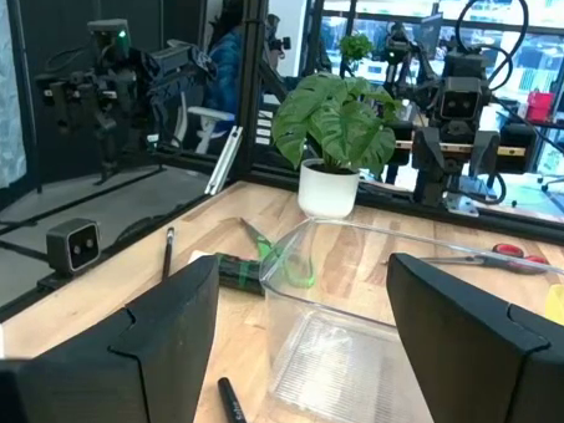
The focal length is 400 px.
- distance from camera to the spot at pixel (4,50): 226cm
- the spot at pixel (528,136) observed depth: 52cm
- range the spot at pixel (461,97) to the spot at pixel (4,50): 263cm
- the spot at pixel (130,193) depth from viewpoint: 307cm
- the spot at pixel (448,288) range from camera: 8cm
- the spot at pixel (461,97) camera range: 54cm
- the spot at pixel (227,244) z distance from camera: 54cm
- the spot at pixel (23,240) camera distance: 224cm
